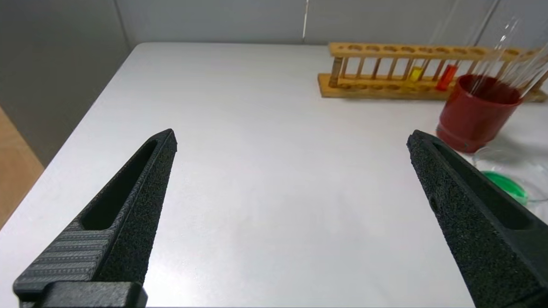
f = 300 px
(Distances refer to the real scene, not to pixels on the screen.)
The spot at (472,106) and the spot at (447,142) sit about 7.1cm from each other.
The distance separating the red tube at (447,76) and the yellow tube at (415,72) is roughly 5.4cm.
Along the optical axis, the spot at (291,42) is offset behind the spot at (344,109) by 20.2cm.
The depth at the red tube at (447,76) is 52.5cm.
Subtracting the depth of the spot at (447,142) from that of the yellow tube at (415,72) gives 7.7cm.
Of the spot at (472,106) and the spot at (97,44), the one in front from the camera's view is the spot at (472,106).
